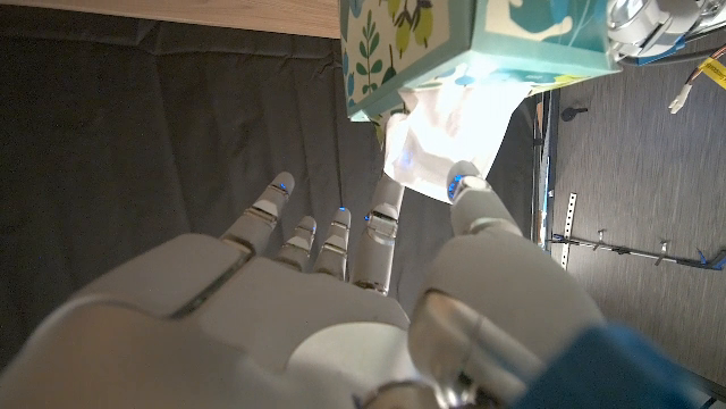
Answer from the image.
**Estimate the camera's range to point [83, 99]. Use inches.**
About 20.3 inches.

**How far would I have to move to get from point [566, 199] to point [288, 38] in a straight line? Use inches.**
About 84.7 inches.

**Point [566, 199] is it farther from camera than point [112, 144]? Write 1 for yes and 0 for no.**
1

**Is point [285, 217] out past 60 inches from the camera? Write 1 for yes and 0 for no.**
0

